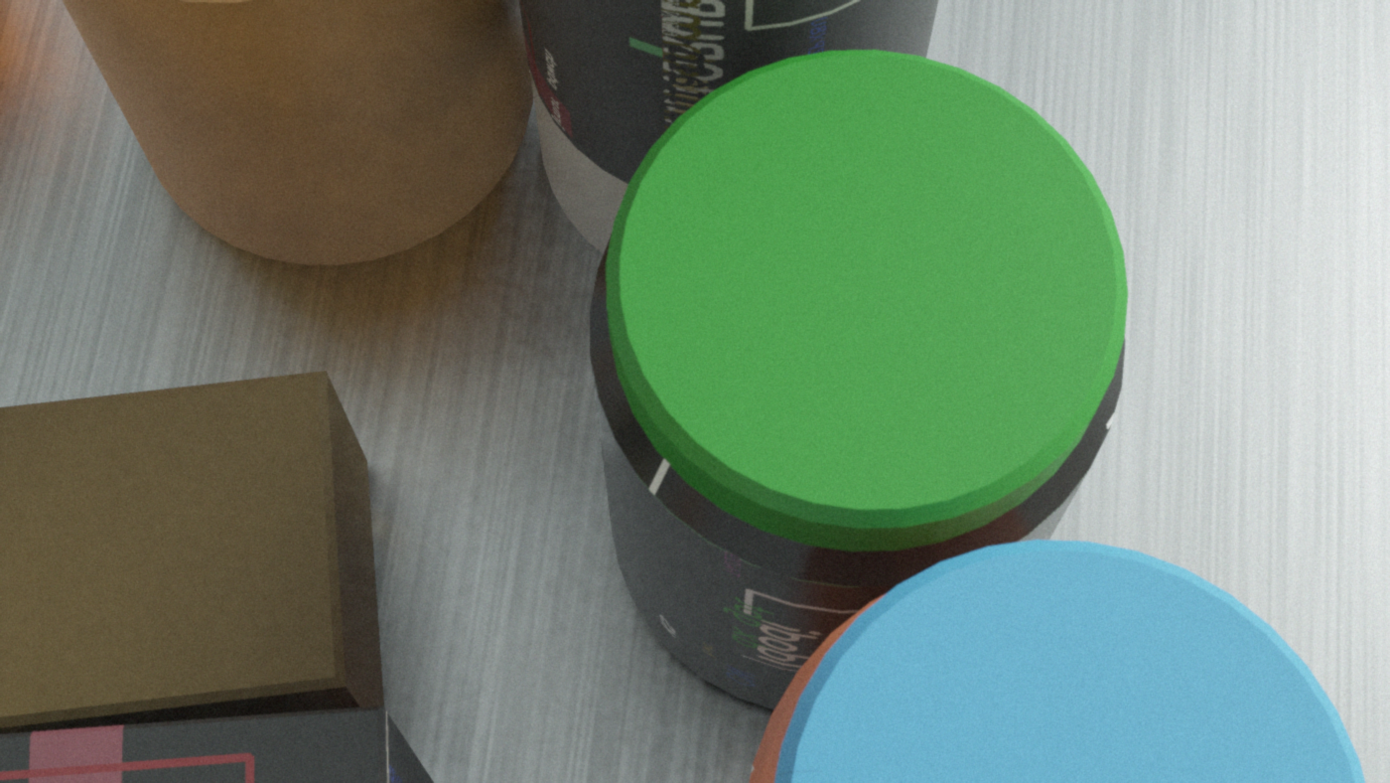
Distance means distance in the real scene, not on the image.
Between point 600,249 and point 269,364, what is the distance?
0.228ft

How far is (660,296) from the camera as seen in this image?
28.3cm

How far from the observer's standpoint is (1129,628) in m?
0.25

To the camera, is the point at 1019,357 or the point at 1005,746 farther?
the point at 1019,357

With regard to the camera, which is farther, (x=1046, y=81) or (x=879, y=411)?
(x=1046, y=81)

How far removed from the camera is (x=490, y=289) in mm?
408

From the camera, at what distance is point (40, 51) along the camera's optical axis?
0.43m

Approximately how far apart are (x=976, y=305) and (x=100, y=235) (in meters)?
0.21

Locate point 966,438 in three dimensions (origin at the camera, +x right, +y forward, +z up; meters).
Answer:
(0.037, 0.276, -0.006)

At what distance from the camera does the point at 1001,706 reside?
0.817 ft

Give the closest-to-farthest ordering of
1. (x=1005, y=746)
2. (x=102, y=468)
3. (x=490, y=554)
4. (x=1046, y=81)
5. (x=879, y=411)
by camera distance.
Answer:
1. (x=1005, y=746)
2. (x=879, y=411)
3. (x=102, y=468)
4. (x=490, y=554)
5. (x=1046, y=81)

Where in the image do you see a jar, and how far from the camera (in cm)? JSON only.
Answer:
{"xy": [844, 350], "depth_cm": 28.0}

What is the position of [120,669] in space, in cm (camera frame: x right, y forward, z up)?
(-9.3, 32.9, -4.5)

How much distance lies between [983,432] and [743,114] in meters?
0.06

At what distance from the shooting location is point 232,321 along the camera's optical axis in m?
0.41

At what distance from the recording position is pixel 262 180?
0.38 m

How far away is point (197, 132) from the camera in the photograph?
36.2 centimetres

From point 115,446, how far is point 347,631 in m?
0.05
